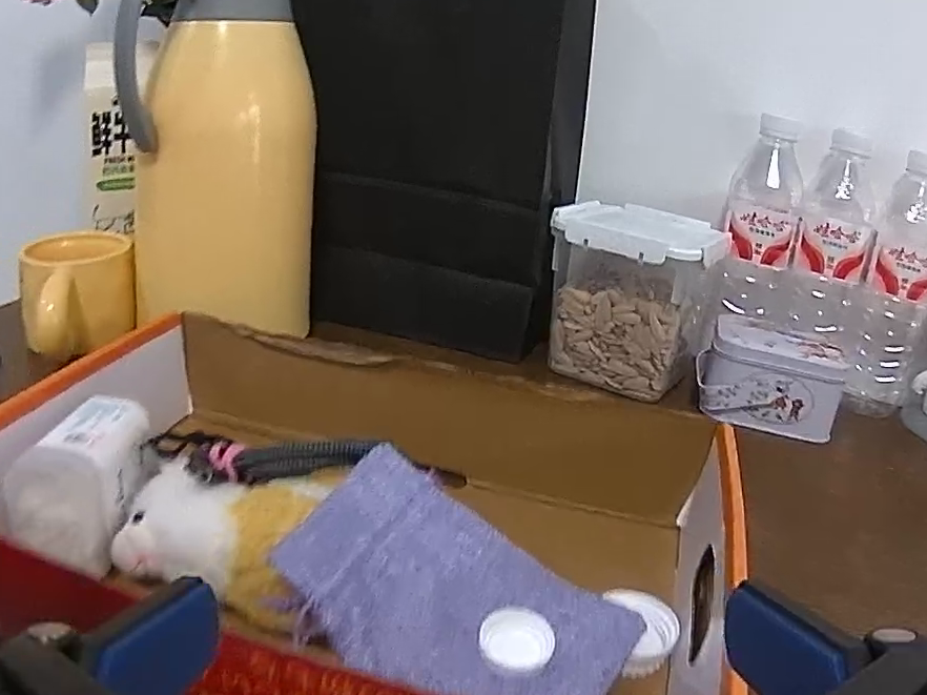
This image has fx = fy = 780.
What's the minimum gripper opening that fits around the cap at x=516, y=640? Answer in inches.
approximately 1.2 in

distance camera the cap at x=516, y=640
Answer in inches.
approximately 11.6 in

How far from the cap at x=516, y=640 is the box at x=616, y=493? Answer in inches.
approximately 5.8 in

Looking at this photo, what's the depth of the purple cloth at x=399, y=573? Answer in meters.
approximately 0.302 m

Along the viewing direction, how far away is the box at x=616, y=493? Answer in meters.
approximately 0.422 m

